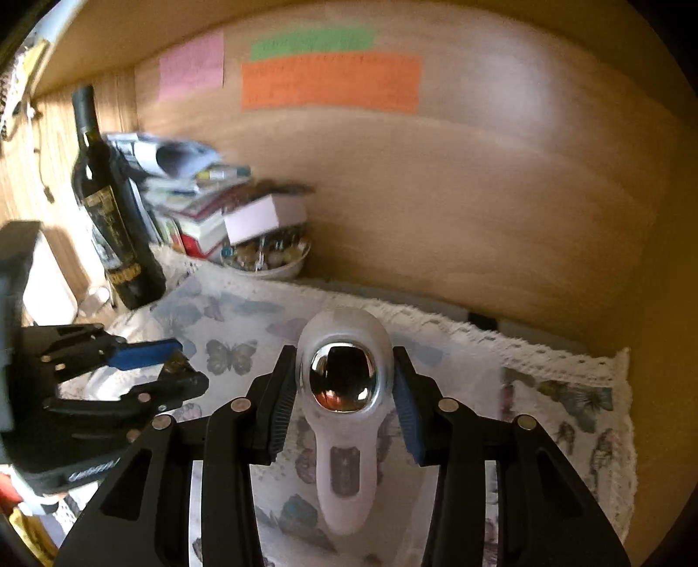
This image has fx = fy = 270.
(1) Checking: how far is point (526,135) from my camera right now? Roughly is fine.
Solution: It's about 17 cm away.
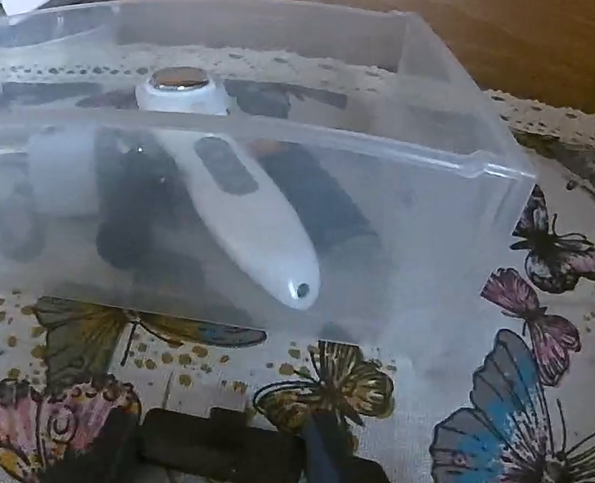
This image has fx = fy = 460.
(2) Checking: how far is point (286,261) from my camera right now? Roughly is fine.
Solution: It's about 12 cm away.
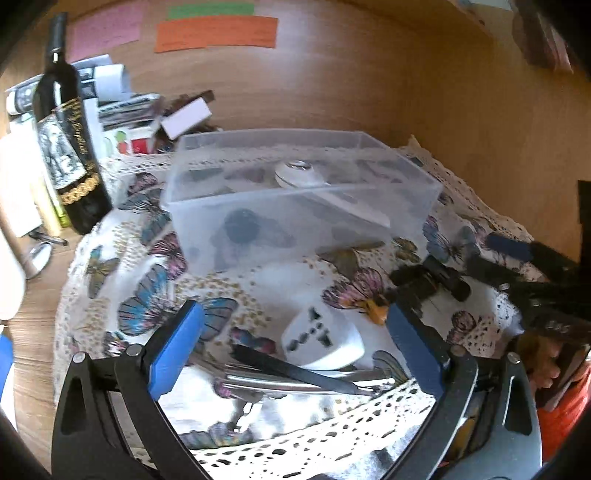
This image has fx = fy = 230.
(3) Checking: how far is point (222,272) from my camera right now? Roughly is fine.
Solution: It's about 18 cm away.
